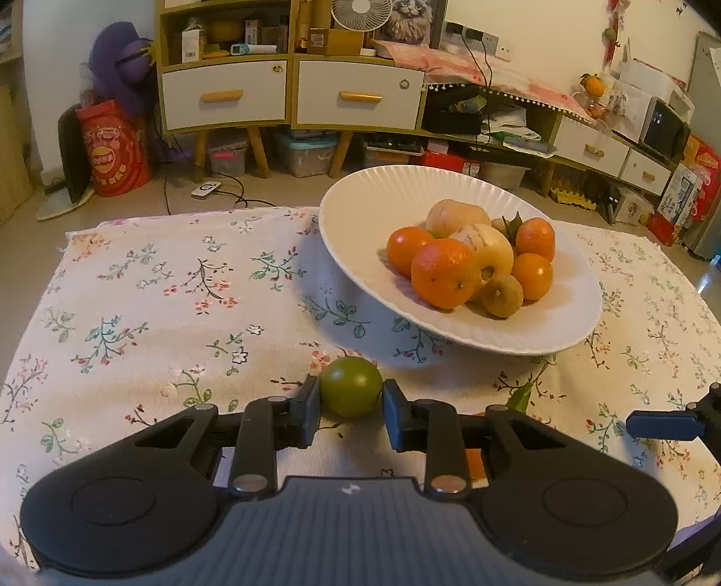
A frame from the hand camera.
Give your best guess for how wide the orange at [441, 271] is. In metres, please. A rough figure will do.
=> Approx. 0.03 meters
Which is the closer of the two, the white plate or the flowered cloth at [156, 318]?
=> The flowered cloth
